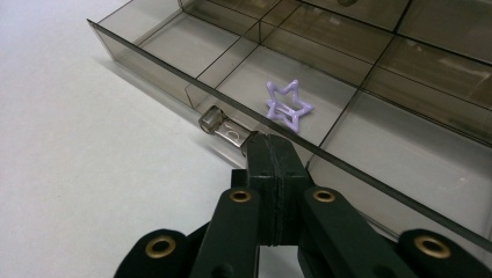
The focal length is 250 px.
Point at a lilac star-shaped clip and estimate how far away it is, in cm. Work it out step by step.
Pixel: (277, 107)
Endpoints: (270, 107), (312, 105)
Span in pixels = sqrt((312 - 270)^2 + (107 - 105)^2) = 42 px
True span ≈ 2.4 cm
Distance from the camera = focal length * true span / span in pixels = 250 * 2.4 / 42 = 14.3 cm
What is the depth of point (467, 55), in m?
0.108
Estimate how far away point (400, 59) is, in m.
0.126
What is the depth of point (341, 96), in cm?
14.6
